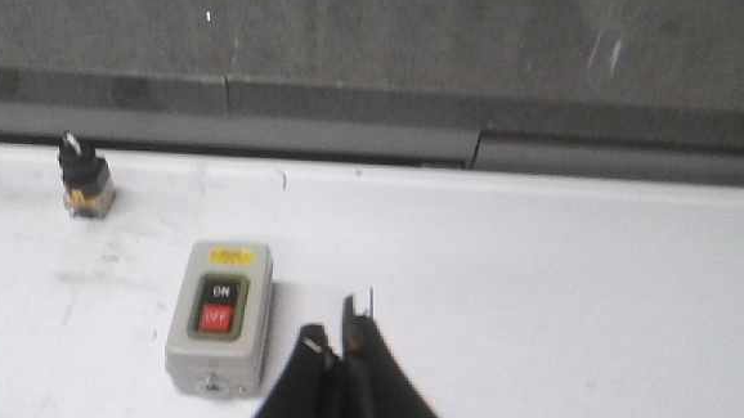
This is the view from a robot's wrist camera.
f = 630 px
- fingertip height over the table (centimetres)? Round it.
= 28
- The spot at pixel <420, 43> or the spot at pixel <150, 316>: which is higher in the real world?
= spot at pixel <420, 43>
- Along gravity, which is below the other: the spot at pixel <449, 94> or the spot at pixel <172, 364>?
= spot at pixel <172, 364>
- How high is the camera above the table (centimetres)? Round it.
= 38
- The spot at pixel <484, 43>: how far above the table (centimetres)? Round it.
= 9
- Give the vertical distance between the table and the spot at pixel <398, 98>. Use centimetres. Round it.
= 8
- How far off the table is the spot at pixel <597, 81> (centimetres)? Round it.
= 9
